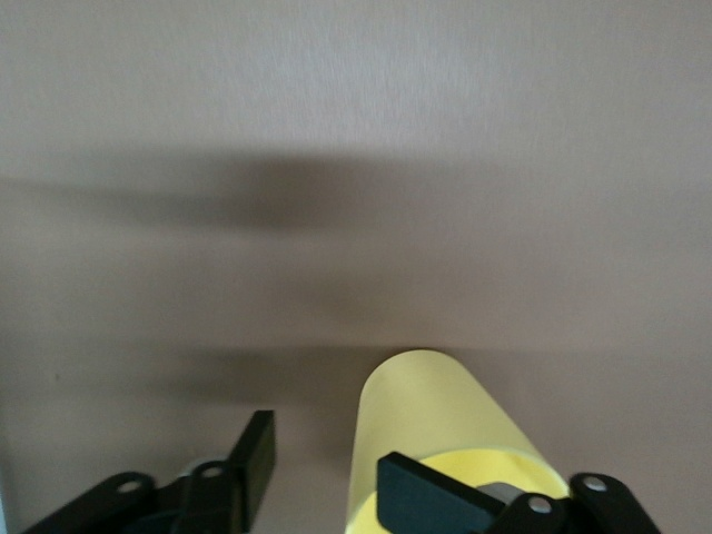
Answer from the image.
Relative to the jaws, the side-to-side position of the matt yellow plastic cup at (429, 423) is 33 millimeters right.
